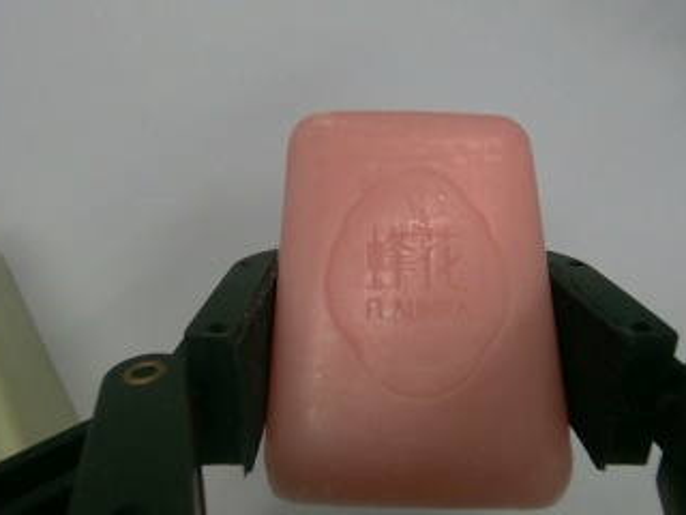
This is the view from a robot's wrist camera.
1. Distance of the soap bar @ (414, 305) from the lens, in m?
0.081 m
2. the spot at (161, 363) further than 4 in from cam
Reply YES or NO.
NO
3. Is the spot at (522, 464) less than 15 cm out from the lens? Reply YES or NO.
YES
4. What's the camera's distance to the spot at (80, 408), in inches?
6.0 in
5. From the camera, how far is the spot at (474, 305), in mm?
80 mm
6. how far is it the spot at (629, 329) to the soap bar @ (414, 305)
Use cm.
3.3 cm
